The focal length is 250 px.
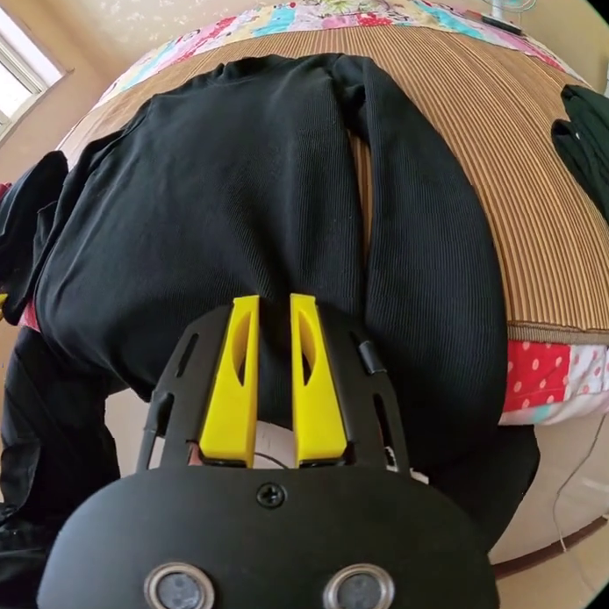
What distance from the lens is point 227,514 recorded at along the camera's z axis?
0.039 meters

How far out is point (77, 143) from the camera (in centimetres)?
59.3

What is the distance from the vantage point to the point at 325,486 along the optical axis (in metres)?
0.047

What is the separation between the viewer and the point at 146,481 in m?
0.040

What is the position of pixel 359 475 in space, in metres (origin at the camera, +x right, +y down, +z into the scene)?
(0.014, 0.039, 0.049)

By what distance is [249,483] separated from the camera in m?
0.045

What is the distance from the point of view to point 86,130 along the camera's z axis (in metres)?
0.618

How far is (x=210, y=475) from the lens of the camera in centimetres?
4.5

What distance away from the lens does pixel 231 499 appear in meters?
0.042

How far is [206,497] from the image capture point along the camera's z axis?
0.134ft
